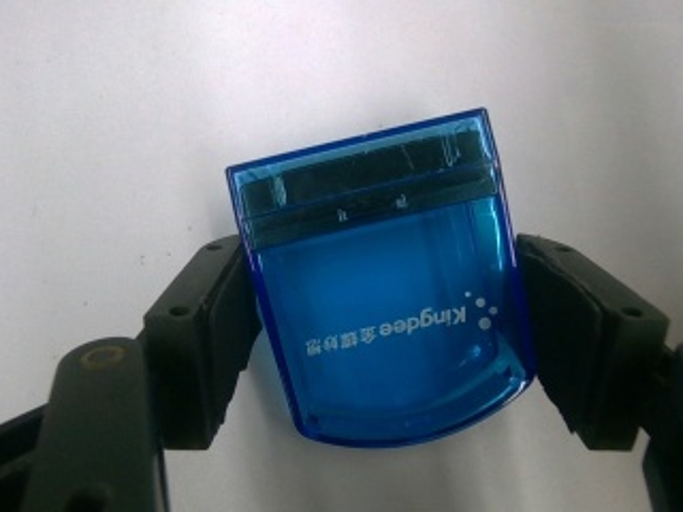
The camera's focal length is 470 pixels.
Operator: Looking at this photo, what's the depth of the blue box at [385, 278]? No need to be exact. (Use "unknown" if it's out of view.)
Robot: 8 centimetres
Operator: How far off is point [65, 293] from whoever took this picture? No need to be exact.
Robot: 11 centimetres
